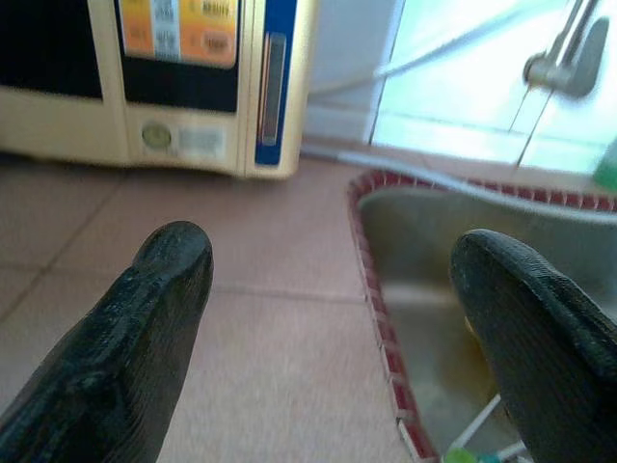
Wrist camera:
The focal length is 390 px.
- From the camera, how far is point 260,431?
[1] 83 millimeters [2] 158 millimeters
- 2
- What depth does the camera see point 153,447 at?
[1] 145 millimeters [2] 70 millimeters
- 2
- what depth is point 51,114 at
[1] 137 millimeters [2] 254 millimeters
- 2
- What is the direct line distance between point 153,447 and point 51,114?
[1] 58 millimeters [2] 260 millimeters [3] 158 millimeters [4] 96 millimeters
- 2
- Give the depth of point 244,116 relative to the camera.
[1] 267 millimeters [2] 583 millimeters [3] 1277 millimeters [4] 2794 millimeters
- 1
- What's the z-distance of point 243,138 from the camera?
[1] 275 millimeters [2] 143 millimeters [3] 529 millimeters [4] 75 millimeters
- 1
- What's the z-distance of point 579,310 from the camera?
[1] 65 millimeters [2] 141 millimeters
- 1
